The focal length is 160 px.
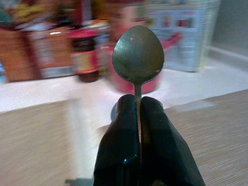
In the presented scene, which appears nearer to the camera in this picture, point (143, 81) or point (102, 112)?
point (143, 81)

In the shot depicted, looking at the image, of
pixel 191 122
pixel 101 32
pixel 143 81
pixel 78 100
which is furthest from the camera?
pixel 101 32

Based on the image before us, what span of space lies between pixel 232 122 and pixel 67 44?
332mm

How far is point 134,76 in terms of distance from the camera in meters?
0.12

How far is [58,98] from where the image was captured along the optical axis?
29.4cm

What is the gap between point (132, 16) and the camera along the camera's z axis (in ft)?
0.90

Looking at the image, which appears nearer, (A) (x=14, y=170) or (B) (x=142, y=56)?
(B) (x=142, y=56)

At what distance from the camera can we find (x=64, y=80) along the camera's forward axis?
367mm

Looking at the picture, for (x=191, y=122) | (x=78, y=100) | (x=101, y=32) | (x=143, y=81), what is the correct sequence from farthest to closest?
(x=101, y=32) → (x=78, y=100) → (x=191, y=122) → (x=143, y=81)

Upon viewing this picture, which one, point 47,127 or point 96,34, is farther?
point 96,34

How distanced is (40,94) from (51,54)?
9.5 centimetres

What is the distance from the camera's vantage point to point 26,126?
228 millimetres

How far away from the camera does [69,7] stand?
1.042 feet

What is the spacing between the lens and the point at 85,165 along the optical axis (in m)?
0.17

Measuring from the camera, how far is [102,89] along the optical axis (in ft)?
1.06

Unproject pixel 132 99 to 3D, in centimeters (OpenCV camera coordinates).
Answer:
(0.4, 0.4, 9.2)

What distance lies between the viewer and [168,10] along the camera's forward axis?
32.4 centimetres

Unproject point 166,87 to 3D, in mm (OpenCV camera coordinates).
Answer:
(81, -11, 320)

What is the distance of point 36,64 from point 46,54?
0.03 meters

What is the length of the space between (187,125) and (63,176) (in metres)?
0.16

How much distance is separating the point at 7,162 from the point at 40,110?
0.325 feet

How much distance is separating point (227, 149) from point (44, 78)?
0.38 m

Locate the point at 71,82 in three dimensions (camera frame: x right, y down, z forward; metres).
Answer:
(-0.124, -0.023, 0.354)
